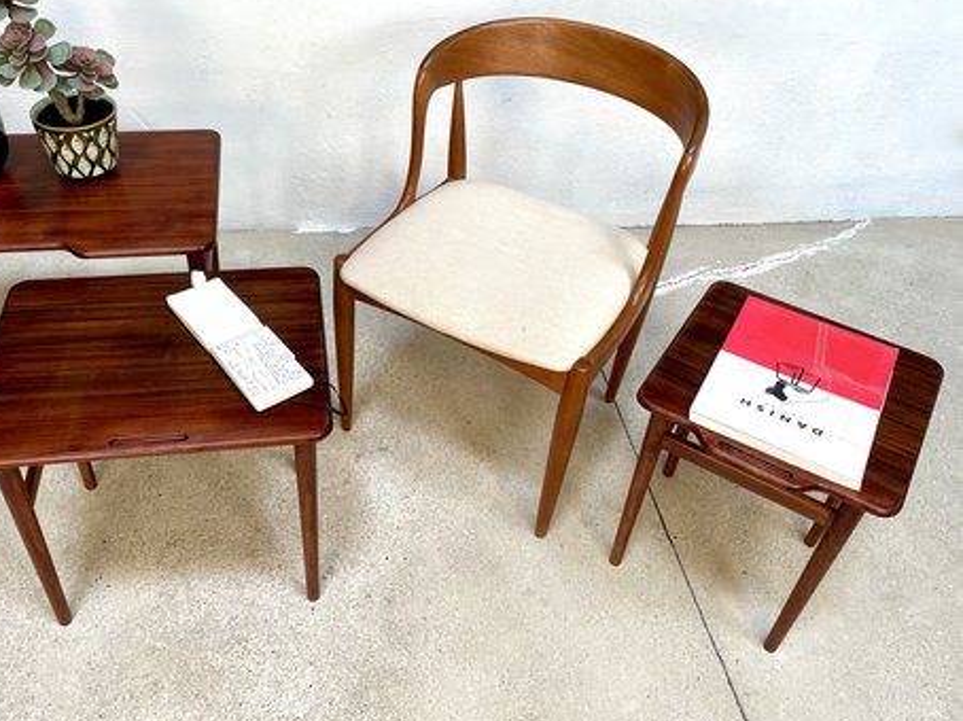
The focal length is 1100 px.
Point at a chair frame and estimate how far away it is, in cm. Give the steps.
Pixel: (580, 68)
Edges: (537, 535), (571, 22)
Size in pixels = sqrt((571 - 537)^2 + (535 - 22)^2) = 514 px
True size ≈ 79.0 cm
Distance from the camera = focal length * true size / size in pixels = 1100 * 79.0 / 514 = 169.1 cm
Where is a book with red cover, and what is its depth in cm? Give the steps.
Pixel: (798, 391)
Edges: (715, 357), (877, 423)
Size in pixels = sqrt((877 - 715)^2 + (423 - 357)^2) = 175 px
True size ≈ 23.1 cm
Distance from the camera = focal length * true size / size in pixels = 1100 * 23.1 / 175 = 145.2 cm
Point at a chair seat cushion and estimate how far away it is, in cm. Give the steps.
Pixel: (501, 272)
Edges: (355, 251), (628, 291)
Size in pixels = sqrt((628 - 355)^2 + (291 - 251)^2) = 276 px
True size ≈ 41.1 cm
Distance from the camera = focal length * true size / size in pixels = 1100 * 41.1 / 276 = 163.8 cm
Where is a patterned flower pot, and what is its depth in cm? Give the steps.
Pixel: (79, 138)
Edges: (30, 113), (117, 160)
Size in pixels = sqrt((117 - 30)^2 + (160 - 113)^2) = 99 px
True size ≈ 14.6 cm
Distance from the camera = focal length * true size / size in pixels = 1100 * 14.6 / 99 = 162.2 cm
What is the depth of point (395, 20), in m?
2.03
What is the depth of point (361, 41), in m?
2.06
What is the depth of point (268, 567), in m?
1.69
